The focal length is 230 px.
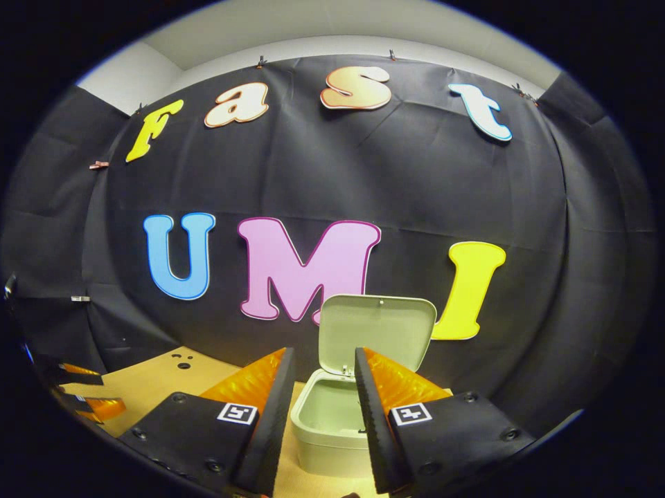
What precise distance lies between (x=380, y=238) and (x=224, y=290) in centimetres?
44.9

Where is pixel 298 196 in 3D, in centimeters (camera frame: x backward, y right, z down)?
(-50.6, -7.9, -14.1)

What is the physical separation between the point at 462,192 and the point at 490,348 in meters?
0.508

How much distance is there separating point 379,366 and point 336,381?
0.323m

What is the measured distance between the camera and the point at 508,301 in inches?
17.42

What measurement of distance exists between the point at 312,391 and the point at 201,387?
51.8 centimetres

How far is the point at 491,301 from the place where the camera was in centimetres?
45.3

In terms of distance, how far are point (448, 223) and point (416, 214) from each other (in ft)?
0.260

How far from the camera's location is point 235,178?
0.522m

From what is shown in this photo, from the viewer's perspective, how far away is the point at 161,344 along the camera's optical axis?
27.60 inches

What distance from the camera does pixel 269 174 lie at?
51.1cm

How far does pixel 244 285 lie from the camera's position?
0.555m

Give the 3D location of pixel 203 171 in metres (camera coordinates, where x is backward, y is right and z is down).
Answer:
(-0.531, -0.370, -0.261)

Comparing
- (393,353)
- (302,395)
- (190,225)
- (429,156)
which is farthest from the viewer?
(190,225)

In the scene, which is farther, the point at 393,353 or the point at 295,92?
the point at 295,92

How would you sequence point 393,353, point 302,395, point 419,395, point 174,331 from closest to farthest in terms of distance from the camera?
point 419,395 → point 302,395 → point 393,353 → point 174,331

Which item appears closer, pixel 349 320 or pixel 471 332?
pixel 349 320

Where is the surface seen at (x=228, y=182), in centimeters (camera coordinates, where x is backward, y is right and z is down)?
(-52.5, -27.6, -20.5)

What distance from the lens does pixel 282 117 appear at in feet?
1.618

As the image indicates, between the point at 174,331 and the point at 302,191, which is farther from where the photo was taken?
the point at 174,331

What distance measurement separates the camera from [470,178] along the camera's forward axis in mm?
437

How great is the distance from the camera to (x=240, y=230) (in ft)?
1.741

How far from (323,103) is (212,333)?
87.7 cm
